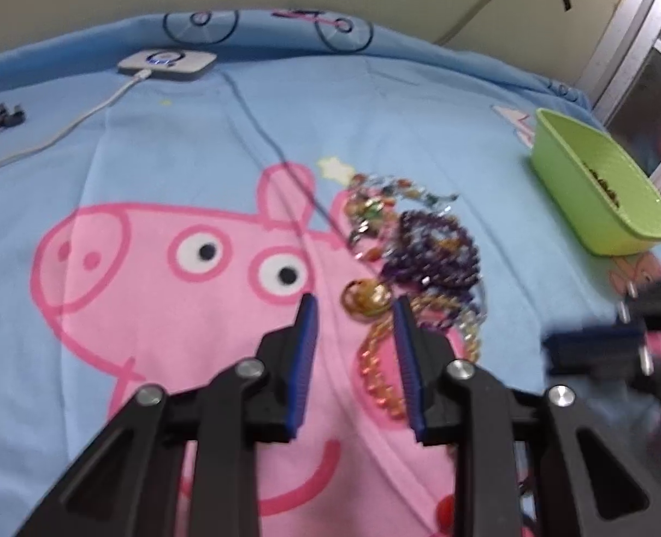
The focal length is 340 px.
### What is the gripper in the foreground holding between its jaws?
Nothing, the jaws are open

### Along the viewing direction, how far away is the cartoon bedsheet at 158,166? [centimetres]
18.9cm

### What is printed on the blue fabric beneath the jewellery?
A big pink cartoon pig's face with two round eyes is printed on it.

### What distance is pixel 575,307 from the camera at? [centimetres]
19.3cm

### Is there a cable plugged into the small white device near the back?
Yes, a white cable runs from it toward the left.

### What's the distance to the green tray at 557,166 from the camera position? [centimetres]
24.3cm

